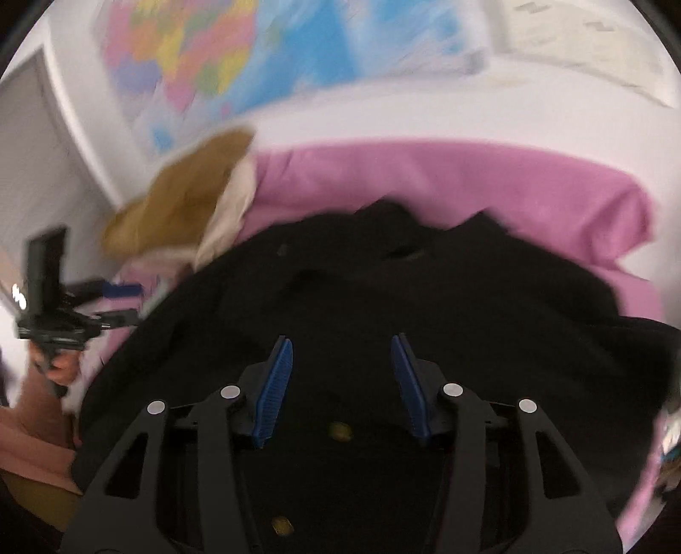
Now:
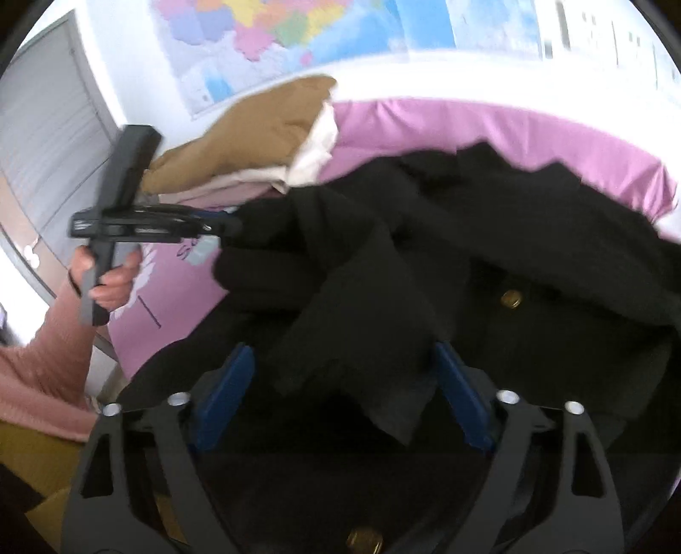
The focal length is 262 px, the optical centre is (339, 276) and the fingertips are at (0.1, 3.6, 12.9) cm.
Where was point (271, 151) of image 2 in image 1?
[185, 227]
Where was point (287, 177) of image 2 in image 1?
[197, 256]
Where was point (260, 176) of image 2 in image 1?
[178, 254]
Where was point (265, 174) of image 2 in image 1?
[181, 252]
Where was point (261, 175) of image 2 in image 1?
[178, 253]
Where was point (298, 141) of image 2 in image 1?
[208, 213]
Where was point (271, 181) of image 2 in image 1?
[187, 259]
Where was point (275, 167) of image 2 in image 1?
[189, 244]
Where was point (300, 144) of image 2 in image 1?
[211, 216]
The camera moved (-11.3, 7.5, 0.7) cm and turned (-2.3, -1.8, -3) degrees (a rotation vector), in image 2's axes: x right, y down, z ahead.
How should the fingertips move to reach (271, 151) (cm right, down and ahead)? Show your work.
Same point in image 1: (185, 227)
Lens distortion: too large to triangulate
Depth ≈ 27.3 cm
Right of the camera ≈ -7.9 cm
Down from the camera ≈ -14.5 cm
Offset = (right, down, depth) - fingertips = (-7.9, -14.5, 27.3) - (0.1, 3.6, 12.9) = (-8.0, -18.1, 14.4) cm
Would the fingertips close on that exact spot? no
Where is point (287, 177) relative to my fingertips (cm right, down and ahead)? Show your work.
Same point in image 1: (197, 256)
Lens distortion: too large to triangulate
Depth ≈ 29.2 cm
Right of the camera ≈ -6.2 cm
Down from the camera ≈ -11.7 cm
Offset = (right, down, depth) - fingertips = (-6.2, -11.7, 29.2) - (0.1, 3.6, 12.9) = (-6.3, -15.3, 16.3) cm
Would the fingertips close on that exact spot? no
